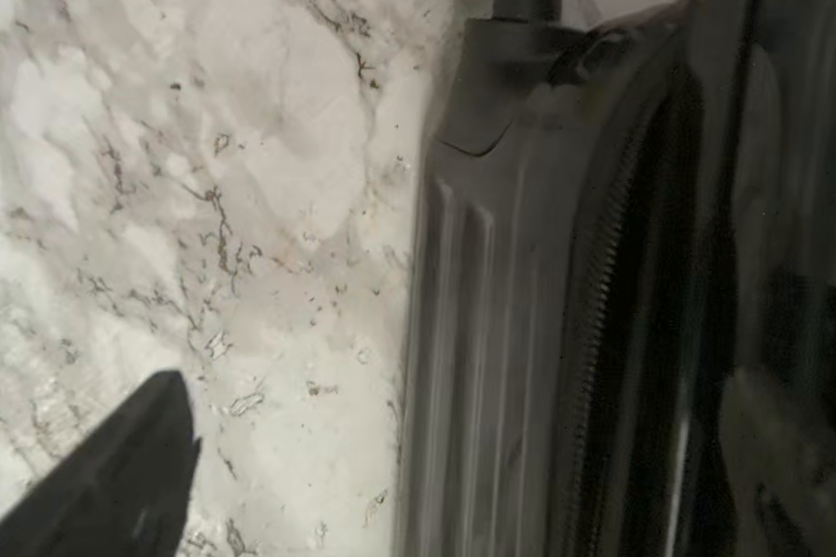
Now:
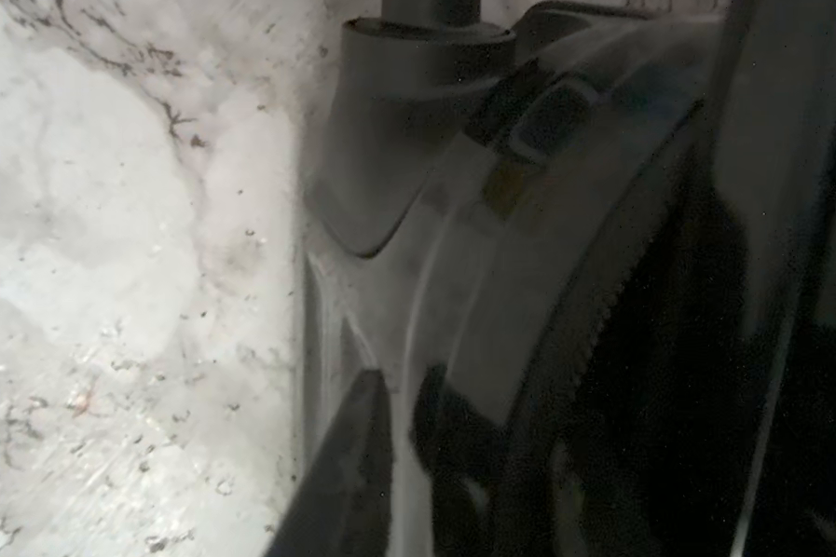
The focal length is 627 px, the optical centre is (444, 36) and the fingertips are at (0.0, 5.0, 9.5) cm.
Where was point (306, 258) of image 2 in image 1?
[434, 183]
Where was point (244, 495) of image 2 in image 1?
[375, 367]
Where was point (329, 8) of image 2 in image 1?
[463, 6]
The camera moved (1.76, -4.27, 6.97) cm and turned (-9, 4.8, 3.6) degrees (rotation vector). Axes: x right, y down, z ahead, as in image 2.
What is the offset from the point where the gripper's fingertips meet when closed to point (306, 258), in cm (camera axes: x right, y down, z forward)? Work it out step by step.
Same point in image 1: (434, 183)
Lens distortion: small
With the camera's turn undone = (434, 183) rotated by (9, -4.8, -3.6) degrees = (388, 84)
Parallax in y = 84 - 258 = -174 px
Pixels from centre = 84 - 36 = 48 px
Depth = (focal length × move down - pixels from centre × move ahead) / parallax = (627 × (-4.27) - 48 × 6.97) / (-174) = (-2677.29 - 334.56) / (-174) = -3011.85 / (-174) = 17.3 cm
Right of the camera ≈ -3.8 cm
Down from the camera ≈ 5.8 cm
From the fingertips = (right, down, depth) - fingertips = (-3.8, 5.8, 17.3) - (0.0, 5.0, 9.5) = (-3.8, 0.8, 7.8) cm
Between the fingers? no
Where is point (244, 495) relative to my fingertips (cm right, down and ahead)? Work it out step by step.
Same point in image 1: (375, 367)
Lens distortion: small
With the camera's turn undone = (375, 367) rotated by (9, -4.8, -3.6) degrees = (344, 258)
Parallax in y = 258 - 495 = -237 px
Pixels from centre = 258 - 36 = 222 px
Depth = (focal length × move down - pixels from centre × move ahead) / parallax = (627 × (-4.27) - 222 × 6.97) / (-237) = (-2677.29 - 1547.34) / (-237) = -4224.63 / (-237) = 17.8 cm
Right of the camera ≈ -5.7 cm
Down from the camera ≈ 12.2 cm
From the fingertips = (right, down, depth) - fingertips = (-5.7, 12.2, 17.8) - (0.0, 5.0, 9.5) = (-5.7, 7.2, 8.3) cm
Between the fingers? no
